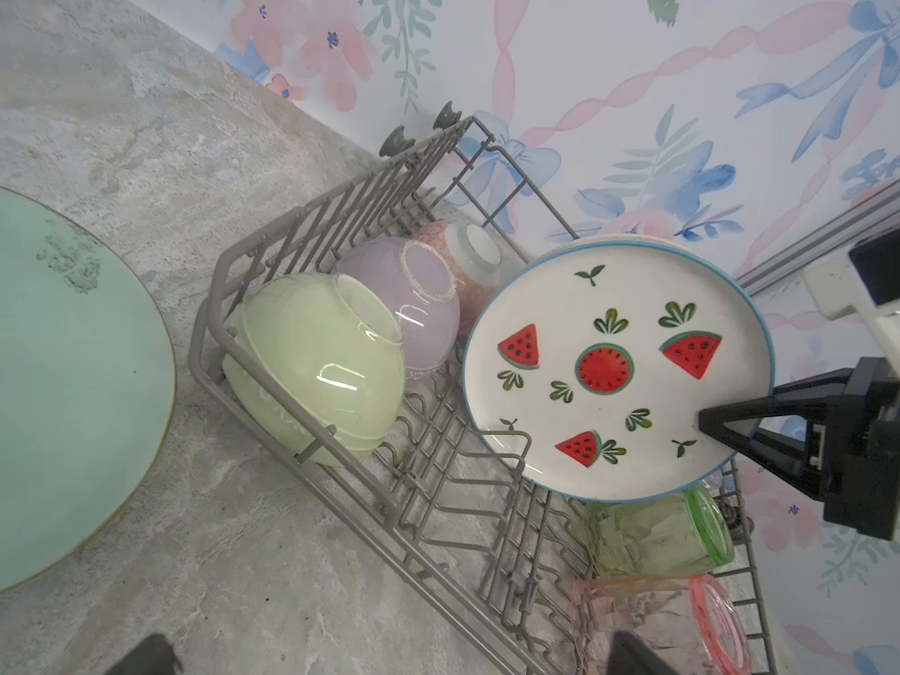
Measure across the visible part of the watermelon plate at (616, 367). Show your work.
Actual size ≈ 21.0 cm
Edge pixels: (544, 486), (687, 247)
Size in pixels = √((687 - 544)² + (486 - 247)²) = 279 px
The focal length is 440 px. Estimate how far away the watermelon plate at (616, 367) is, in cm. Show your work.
Depth = focal length × actual size / size in pixels = 440 × 21.0 / 279 = 33.1 cm
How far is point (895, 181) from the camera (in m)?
0.617
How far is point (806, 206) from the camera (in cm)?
64.7
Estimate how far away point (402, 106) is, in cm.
49.6
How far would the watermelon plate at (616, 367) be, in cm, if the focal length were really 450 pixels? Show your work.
Depth = focal length × actual size / size in pixels = 450 × 21.0 / 279 = 33.9 cm
